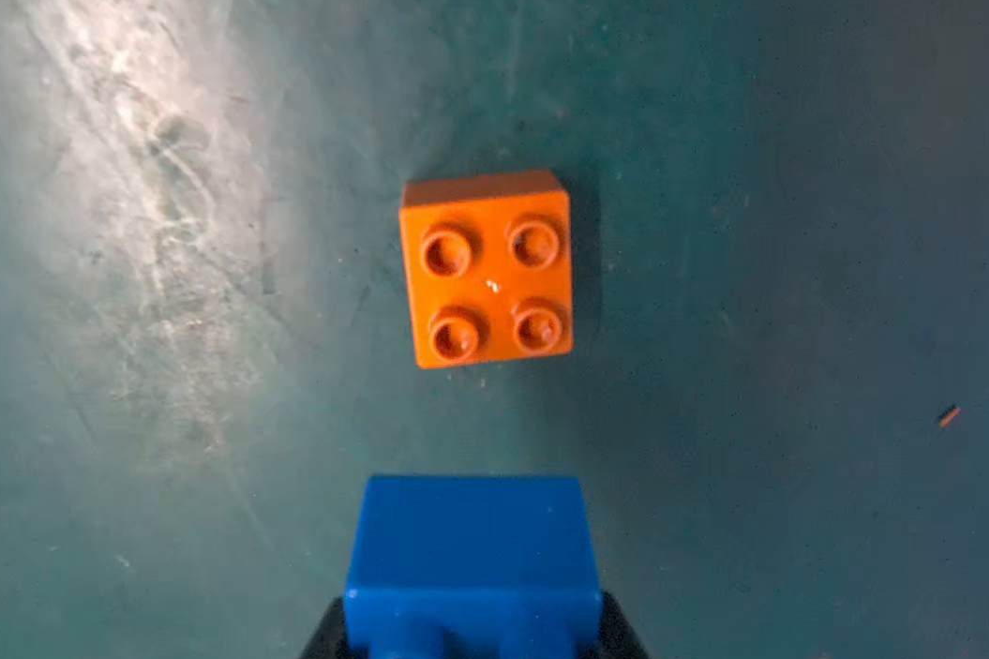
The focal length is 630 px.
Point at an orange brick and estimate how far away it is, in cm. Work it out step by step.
Pixel: (487, 231)
Edges: (407, 277), (571, 260)
Apparent size = sqrt((571 - 407)^2 + (277 - 260)^2) = 165 px
Physical size ≈ 3.2 cm
Depth = focal length * physical size / apparent size = 630 * 3.2 / 165 = 12.2 cm
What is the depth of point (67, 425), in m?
0.15
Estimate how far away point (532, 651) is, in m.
0.08
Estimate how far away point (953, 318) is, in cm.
15.2
